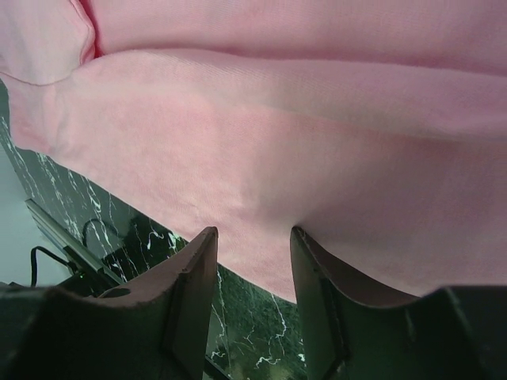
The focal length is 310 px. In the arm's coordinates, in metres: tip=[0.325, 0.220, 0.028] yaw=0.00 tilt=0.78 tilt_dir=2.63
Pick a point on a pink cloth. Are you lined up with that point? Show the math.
Pink cloth: at (344, 119)
Spot straight below the gripper: (275, 218)
Error right in the picture ≈ 0.033 m
Error up in the picture ≈ 0.058 m
Picture right, in the arm's axes = (cos(yaw), sin(yaw)) = (cos(0.00), sin(0.00)) = (1.000, 0.000)
Picture up, in the arm's axes = (-sin(yaw), cos(yaw)) = (0.000, 1.000)
Move = error right × picture right + error up × picture up = 0.033 × (1.000, 0.000) + 0.058 × (0.000, 1.000) = (0.033, 0.058) m
New position = tip + move = (0.325, 0.220) + (0.033, 0.058) = (0.358, 0.278) m
Length of the move = √(0.033² + 0.058²) = 0.067 m
Lined up (within 0.02 m)? 0.067 ≥ 0.02, so no
